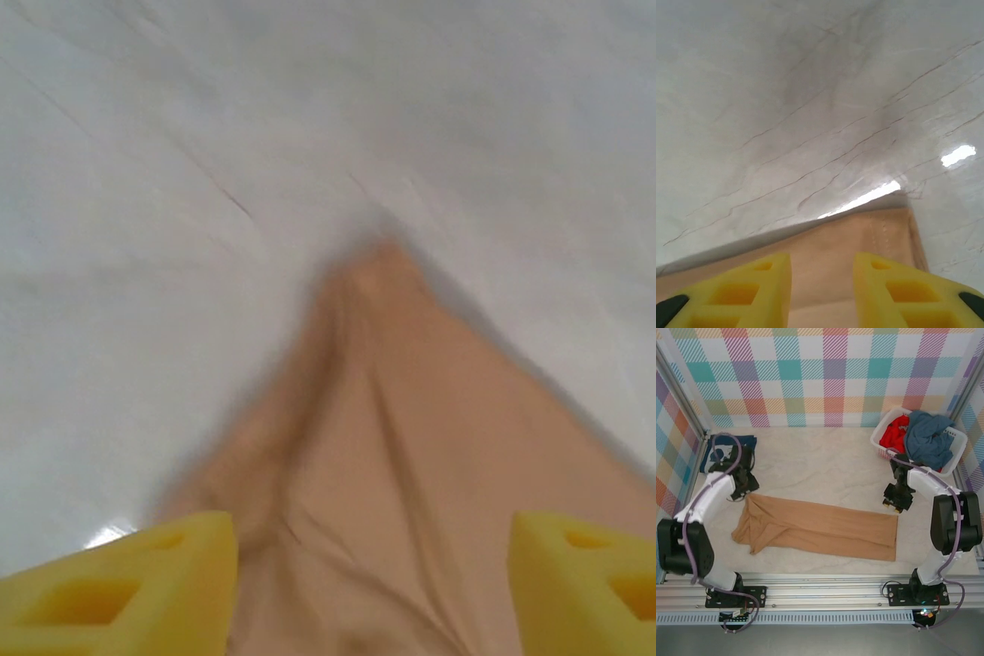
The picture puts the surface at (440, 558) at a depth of 212 millimeters.
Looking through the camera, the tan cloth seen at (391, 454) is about 211 millimeters away.
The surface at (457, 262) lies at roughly 207 millimeters from the camera.
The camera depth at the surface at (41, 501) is 216 millimeters.
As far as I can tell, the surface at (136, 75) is 208 millimeters from the camera.
